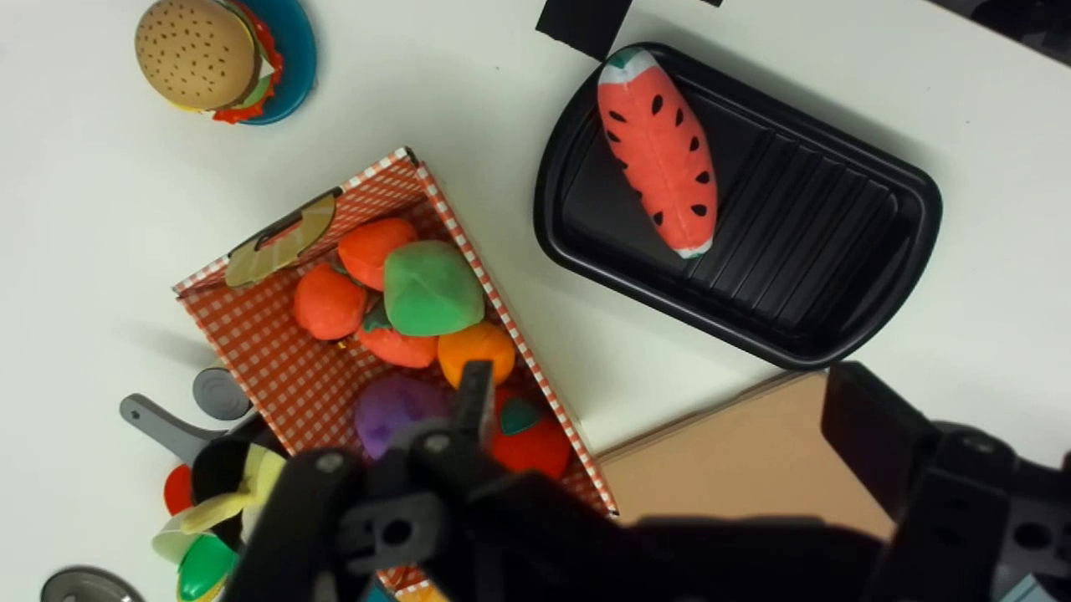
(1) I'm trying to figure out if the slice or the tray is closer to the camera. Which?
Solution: The slice
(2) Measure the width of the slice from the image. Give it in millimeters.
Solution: ~54 millimeters
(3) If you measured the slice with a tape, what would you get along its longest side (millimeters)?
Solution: ~130 millimeters
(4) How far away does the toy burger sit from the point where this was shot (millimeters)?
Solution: ~361 millimeters
